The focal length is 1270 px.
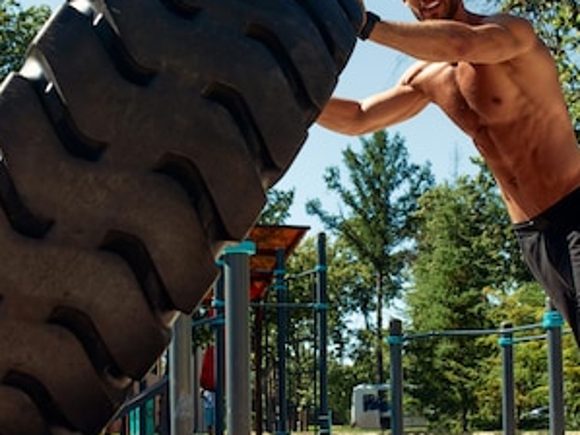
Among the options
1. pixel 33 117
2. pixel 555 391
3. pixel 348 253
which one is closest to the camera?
pixel 33 117

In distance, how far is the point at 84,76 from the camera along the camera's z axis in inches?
102

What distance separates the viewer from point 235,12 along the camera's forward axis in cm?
273

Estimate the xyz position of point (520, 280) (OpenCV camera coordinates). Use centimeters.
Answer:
(672, 183, 3710)

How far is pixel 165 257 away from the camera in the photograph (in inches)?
106

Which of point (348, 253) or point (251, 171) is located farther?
point (348, 253)

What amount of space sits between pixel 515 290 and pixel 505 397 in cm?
2558

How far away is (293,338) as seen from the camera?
146 feet

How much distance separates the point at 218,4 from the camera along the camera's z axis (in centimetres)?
272

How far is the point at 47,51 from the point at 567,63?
62.3 ft

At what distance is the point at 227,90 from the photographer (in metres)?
2.71

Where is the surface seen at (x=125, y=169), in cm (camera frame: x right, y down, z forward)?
(-34, -10, 263)

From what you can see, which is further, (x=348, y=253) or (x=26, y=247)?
(x=348, y=253)

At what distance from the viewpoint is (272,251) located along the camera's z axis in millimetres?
18558

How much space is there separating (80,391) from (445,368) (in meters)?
34.0

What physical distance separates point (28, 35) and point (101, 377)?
27127 mm

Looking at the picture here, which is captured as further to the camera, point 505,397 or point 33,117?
point 505,397

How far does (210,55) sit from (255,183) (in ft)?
0.96

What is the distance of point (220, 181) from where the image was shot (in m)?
2.71

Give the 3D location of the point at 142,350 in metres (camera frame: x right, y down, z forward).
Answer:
(-0.32, 0.29, 2.79)

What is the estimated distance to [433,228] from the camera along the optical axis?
38.6 metres

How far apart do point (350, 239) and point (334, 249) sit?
3.12m

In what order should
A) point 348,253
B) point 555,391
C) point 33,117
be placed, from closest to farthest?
1. point 33,117
2. point 555,391
3. point 348,253
